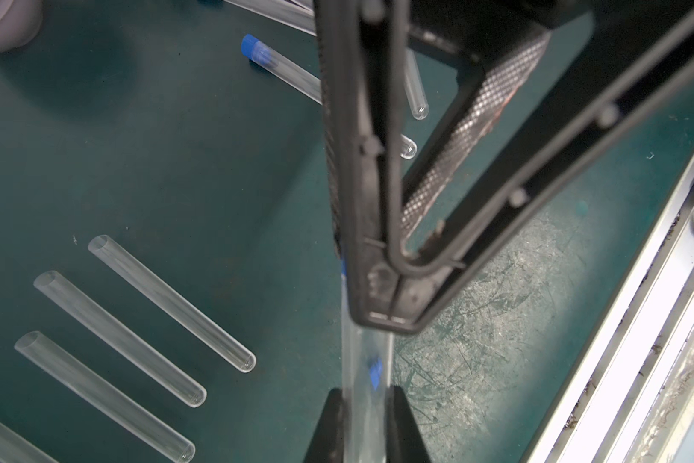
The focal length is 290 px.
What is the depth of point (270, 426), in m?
0.212
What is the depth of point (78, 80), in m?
0.229
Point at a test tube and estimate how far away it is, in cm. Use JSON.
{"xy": [51, 283], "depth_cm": 21.7}
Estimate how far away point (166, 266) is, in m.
0.219
